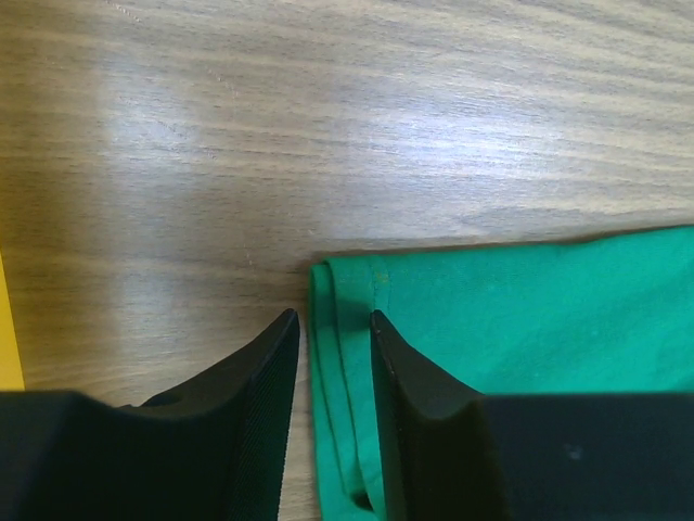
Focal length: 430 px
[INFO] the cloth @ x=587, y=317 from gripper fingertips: 117 millimeters
